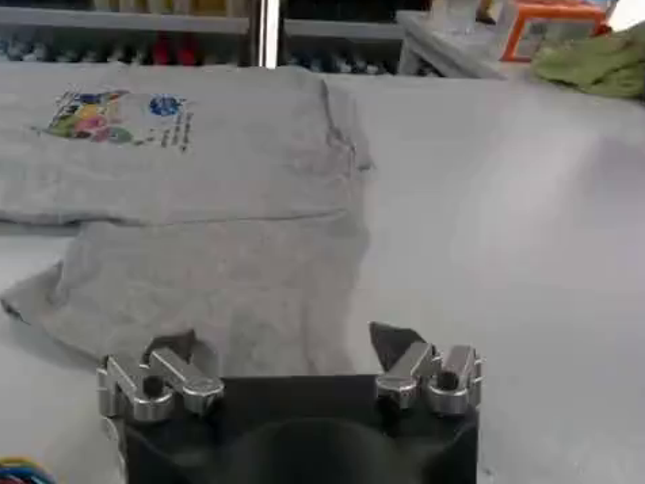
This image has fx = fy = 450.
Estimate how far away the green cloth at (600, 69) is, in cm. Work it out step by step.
Physical size ≈ 9.0 cm
Edges: (592, 38), (607, 96)
Size in pixels = √((607 − 592)² + (96 − 38)²) = 60 px
Distance = focal length × physical size / size in pixels = 450 × 9.0 / 60 = 67.5 cm
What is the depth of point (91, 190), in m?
0.345
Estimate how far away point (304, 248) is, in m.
0.302
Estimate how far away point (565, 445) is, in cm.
19.9
